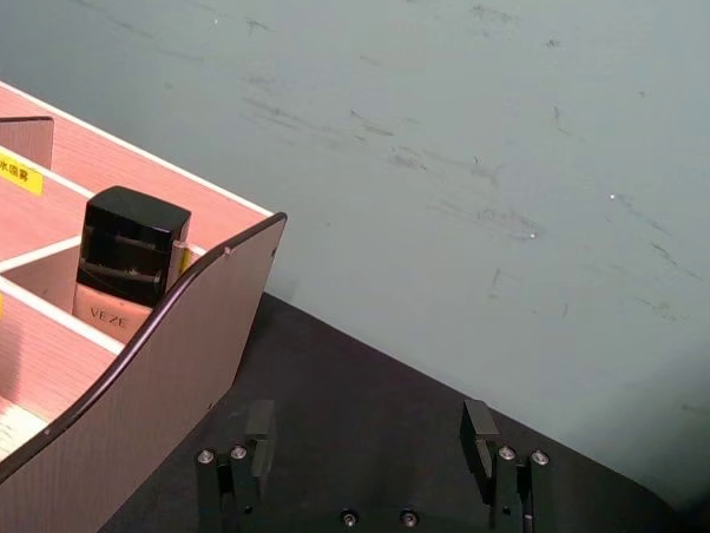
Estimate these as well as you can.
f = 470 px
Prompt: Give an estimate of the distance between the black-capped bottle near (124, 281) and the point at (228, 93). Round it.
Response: Approximately 26 cm.

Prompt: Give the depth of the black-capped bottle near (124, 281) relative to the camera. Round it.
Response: I'd say 20 cm.

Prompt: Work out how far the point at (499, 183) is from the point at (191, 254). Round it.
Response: About 25 cm apart.

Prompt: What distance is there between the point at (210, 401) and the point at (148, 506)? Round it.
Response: Estimated: 7 cm.

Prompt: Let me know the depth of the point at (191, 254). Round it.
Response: Maybe 22 cm.

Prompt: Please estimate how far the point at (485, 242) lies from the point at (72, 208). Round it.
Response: It comes to 30 cm.

